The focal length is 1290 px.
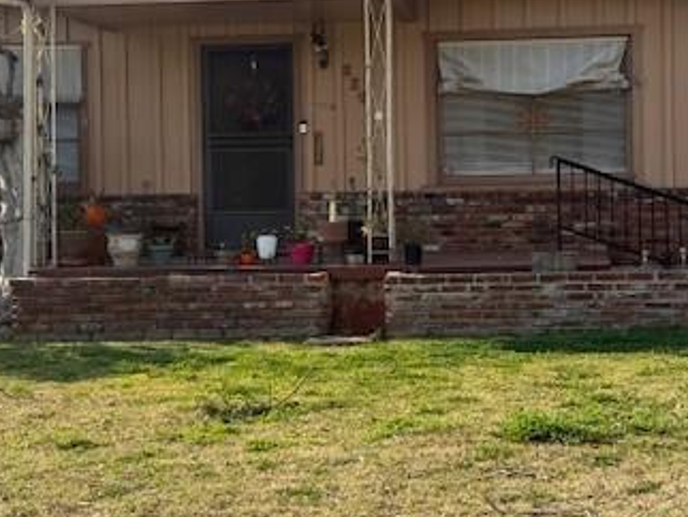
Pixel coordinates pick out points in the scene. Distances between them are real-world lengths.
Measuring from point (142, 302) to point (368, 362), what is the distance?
2725 millimetres

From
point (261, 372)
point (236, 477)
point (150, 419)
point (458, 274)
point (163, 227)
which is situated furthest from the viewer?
point (163, 227)

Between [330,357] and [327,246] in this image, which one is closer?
[330,357]

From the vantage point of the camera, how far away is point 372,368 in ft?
29.6

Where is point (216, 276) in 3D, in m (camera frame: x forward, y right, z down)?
(11.10, -1.09, 0.16)

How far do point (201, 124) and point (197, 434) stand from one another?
21.3 feet

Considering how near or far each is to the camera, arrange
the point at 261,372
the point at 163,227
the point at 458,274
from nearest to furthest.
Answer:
the point at 261,372 < the point at 458,274 < the point at 163,227

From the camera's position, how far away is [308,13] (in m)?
12.4

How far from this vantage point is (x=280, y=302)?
36.1ft

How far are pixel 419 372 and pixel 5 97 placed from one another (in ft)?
17.5

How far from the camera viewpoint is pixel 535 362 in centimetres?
911

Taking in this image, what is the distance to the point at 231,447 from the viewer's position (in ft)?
22.0

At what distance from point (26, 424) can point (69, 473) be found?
4.36 ft

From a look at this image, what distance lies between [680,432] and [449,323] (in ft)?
13.5

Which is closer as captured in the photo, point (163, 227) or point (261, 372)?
point (261, 372)

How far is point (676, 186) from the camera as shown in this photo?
12.3 metres

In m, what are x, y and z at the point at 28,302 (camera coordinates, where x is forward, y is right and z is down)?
(11.27, -2.73, 0.38)

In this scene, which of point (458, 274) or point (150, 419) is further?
point (458, 274)

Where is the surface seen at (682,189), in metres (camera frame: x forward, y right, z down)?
(12.29, 3.27, -0.67)

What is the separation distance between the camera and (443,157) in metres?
12.6

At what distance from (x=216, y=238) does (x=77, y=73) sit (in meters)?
2.20

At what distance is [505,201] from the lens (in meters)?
12.5

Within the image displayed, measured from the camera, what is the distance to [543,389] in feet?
26.3
